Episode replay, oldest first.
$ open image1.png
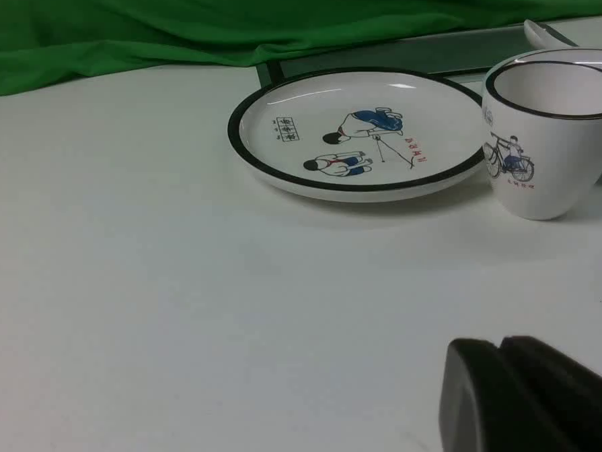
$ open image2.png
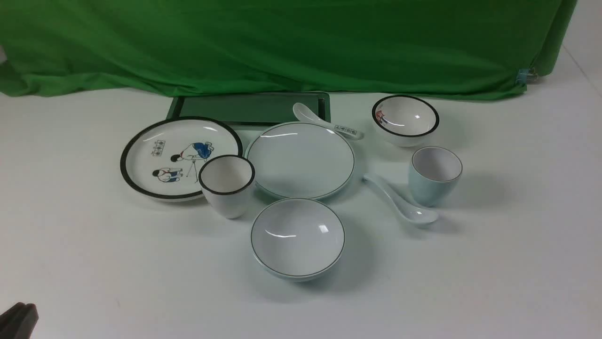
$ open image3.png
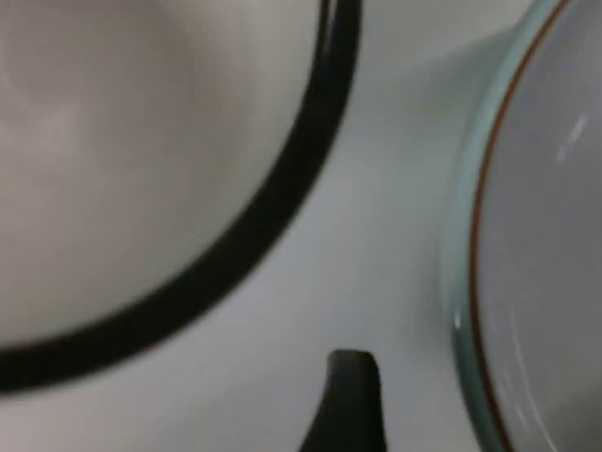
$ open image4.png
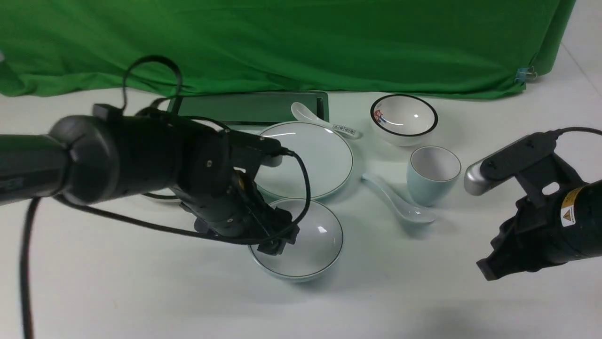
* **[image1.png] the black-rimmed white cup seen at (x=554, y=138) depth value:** 12.7 inches
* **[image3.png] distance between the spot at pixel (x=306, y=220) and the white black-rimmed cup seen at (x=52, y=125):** 2.0 inches
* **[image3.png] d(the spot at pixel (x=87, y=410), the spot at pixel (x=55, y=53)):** 2.7 inches
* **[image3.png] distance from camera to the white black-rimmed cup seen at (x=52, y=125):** 5.4 inches
